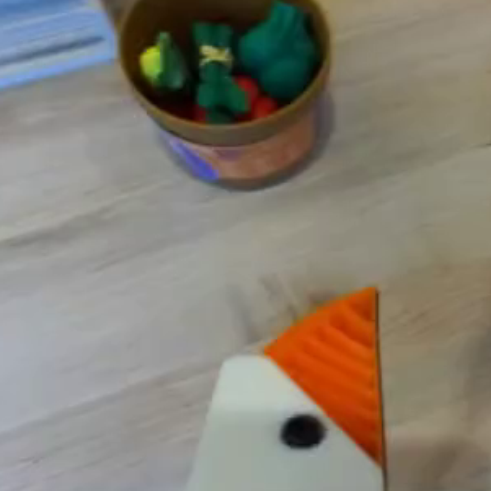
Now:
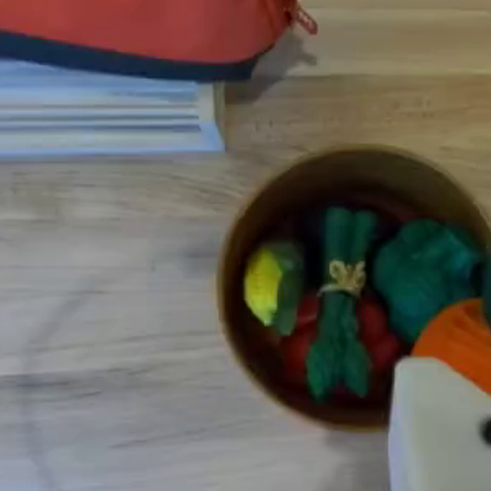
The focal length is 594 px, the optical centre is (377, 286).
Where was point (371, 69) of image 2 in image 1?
out of view
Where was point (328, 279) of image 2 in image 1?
[203, 56]
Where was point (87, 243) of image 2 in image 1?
[37, 139]
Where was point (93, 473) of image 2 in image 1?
[81, 292]
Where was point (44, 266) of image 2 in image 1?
[8, 162]
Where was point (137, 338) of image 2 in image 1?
[92, 191]
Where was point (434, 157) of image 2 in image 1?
hidden
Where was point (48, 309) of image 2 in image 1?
[18, 189]
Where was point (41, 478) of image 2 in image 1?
[40, 306]
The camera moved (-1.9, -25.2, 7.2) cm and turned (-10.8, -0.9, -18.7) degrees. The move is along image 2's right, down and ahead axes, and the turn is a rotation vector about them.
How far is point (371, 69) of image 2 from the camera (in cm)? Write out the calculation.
Match in image 1: out of view, so can't triangulate
Depth ~ 40.0 cm
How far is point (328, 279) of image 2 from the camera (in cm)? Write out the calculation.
Match in image 1: (203, 56)
Lens distortion: small
With the camera's turn undone = (203, 56) rotated by (10.8, 0.9, 18.7) degrees = (306, -131)
Parallax in y = -131 - 279 = -410 px
Pixels from centre = -131 - 286 = -417 px
Depth = (focal length * move down - pixels from centre * move ahead) / parallax = (594 * (-25.2) - (-417) * 7.2) / (-410) = (-14968.8 - (-3002.4)) / (-410) = -11966.4 / (-410) = 29.2 cm
